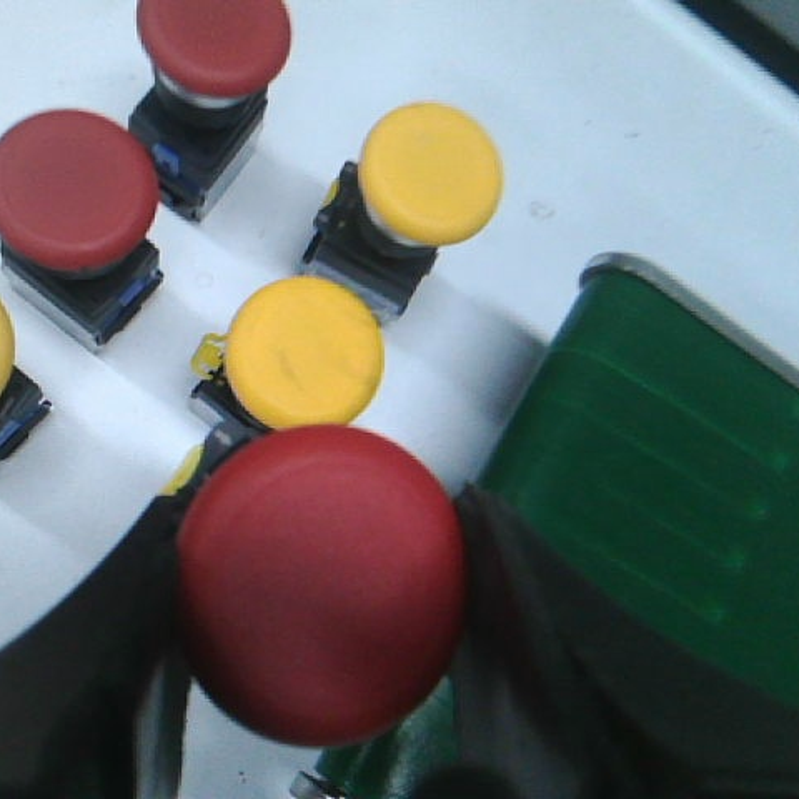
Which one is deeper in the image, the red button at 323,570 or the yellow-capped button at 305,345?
The yellow-capped button.
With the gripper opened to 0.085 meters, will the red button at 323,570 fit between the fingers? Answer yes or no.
Yes.
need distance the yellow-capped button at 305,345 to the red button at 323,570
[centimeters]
Roughly 9.2 centimeters.
